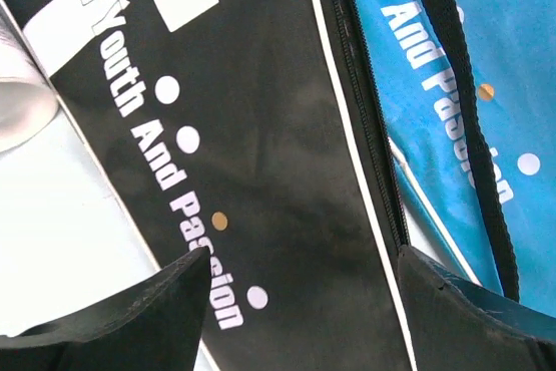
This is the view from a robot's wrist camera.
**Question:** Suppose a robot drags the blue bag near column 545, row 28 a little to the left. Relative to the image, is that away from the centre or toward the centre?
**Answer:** toward the centre

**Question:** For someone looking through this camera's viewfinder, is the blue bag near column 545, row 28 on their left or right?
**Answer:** right

